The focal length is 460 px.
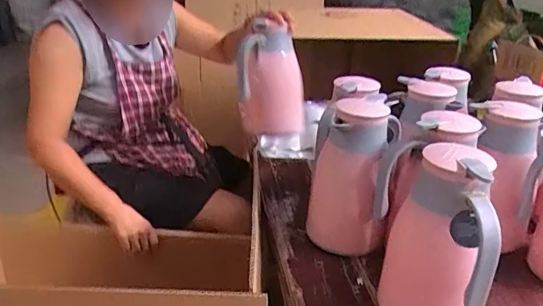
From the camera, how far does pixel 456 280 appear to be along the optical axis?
590 mm

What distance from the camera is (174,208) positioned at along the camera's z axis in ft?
4.56

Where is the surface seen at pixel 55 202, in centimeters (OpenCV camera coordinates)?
(-57.7, 13.3, 123.4)

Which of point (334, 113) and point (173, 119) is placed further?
point (173, 119)

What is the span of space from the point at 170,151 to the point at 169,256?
1.088 ft

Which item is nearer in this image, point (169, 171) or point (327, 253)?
point (327, 253)

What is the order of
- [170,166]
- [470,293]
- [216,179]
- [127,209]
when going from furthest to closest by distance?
1. [216,179]
2. [170,166]
3. [127,209]
4. [470,293]

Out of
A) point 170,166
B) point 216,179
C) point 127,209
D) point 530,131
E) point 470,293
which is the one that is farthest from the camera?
point 216,179

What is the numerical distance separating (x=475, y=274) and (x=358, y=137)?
280 millimetres

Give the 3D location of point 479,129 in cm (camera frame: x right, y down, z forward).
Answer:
(30.6, -3.4, 67.9)

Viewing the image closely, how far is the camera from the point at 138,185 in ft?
4.26

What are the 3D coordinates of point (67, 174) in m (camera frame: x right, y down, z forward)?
(-0.513, 0.054, 1.157)

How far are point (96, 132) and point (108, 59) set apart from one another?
214mm

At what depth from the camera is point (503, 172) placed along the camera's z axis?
74.4cm

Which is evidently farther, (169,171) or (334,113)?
(169,171)

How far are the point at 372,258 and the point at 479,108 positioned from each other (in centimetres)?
30.5

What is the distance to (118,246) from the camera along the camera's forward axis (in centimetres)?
115.4

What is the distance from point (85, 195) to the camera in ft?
3.79

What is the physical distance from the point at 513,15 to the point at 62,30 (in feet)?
7.63

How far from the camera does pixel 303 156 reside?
1.19 meters

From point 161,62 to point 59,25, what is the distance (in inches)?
14.40

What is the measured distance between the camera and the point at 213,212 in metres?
1.29

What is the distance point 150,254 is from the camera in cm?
116.6
